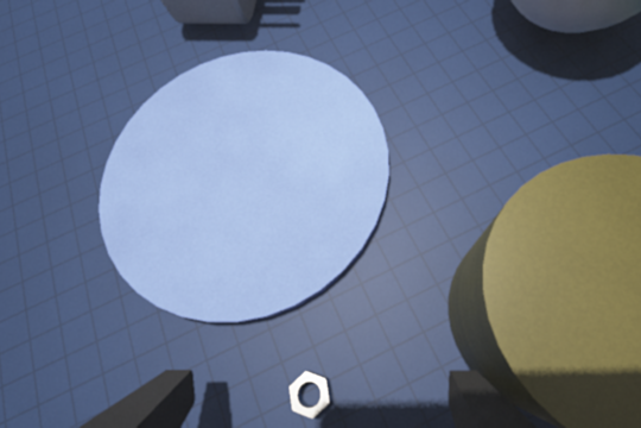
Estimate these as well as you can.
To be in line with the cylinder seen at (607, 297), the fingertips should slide 0.050m to the right.
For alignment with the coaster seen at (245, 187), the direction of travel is left.
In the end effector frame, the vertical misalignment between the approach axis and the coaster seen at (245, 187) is 0.044m up.
